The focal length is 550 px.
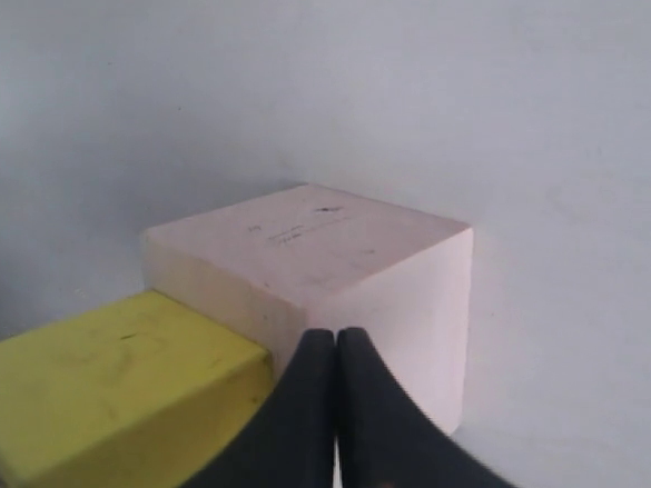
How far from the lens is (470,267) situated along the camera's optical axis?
0.187 metres

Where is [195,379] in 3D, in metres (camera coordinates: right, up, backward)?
(-0.031, -0.033, -0.134)

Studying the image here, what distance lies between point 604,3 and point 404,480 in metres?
0.129

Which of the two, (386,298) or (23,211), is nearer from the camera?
(386,298)

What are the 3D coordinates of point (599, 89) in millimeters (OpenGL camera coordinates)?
(72, 41, -144)

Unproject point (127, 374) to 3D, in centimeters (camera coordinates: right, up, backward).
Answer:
(-4.8, -3.2, -13.7)

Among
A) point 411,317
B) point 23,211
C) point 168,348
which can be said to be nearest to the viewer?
point 168,348

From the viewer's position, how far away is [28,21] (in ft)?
1.318

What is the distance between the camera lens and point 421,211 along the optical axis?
195mm

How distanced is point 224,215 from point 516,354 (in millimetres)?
111

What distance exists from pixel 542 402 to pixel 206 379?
0.371 ft

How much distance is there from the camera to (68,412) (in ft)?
0.406

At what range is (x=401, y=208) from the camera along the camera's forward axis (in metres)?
0.199

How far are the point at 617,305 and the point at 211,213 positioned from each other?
13.3 centimetres

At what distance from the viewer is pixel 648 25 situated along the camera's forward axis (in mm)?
132

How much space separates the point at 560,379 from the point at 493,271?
39 millimetres

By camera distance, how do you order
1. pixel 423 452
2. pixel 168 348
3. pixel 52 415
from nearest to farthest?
pixel 423 452 < pixel 52 415 < pixel 168 348

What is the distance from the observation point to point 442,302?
179mm

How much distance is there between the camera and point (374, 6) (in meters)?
0.186

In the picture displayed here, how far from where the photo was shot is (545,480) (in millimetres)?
192

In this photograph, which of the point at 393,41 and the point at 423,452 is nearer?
the point at 423,452

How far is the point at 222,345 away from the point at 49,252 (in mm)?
424

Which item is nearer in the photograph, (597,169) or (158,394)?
(158,394)
